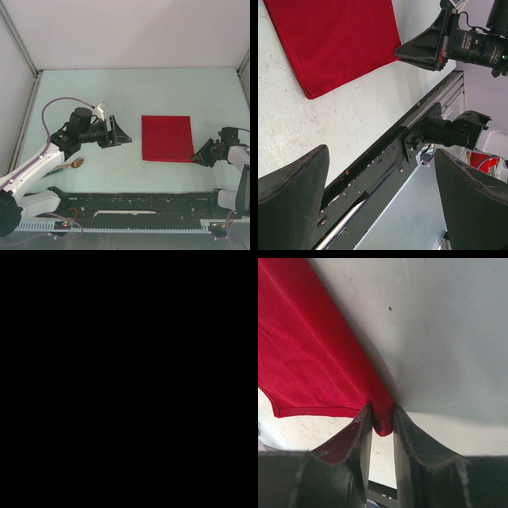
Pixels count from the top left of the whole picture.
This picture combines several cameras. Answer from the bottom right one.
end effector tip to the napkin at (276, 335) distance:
10.5 centimeters.
